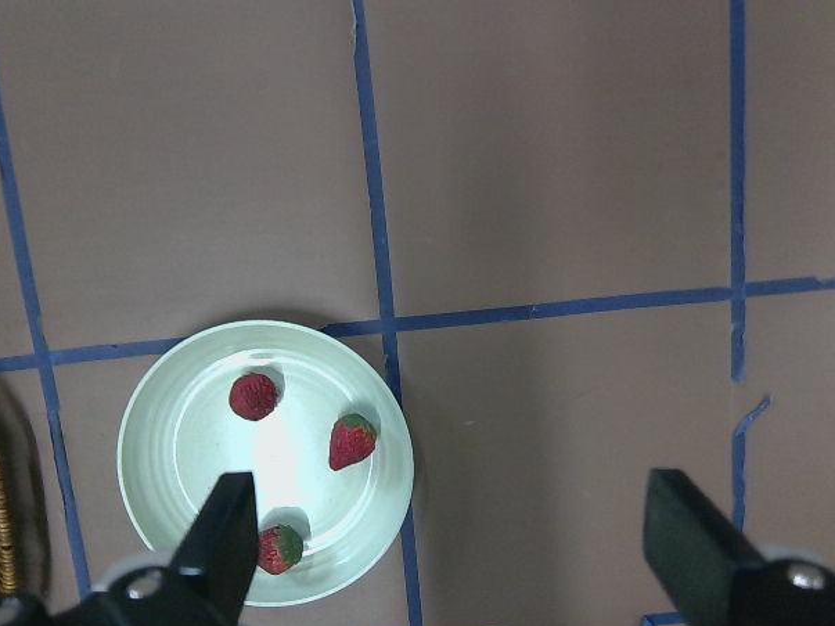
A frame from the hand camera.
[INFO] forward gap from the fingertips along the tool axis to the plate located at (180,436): 26.8 cm
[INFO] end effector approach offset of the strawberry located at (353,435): 24.7 cm
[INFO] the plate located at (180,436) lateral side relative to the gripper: left
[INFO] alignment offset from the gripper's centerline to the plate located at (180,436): 17.0 cm left / 9.2 cm down
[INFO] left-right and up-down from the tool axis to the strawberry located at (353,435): 4.9 cm left / 8.2 cm down
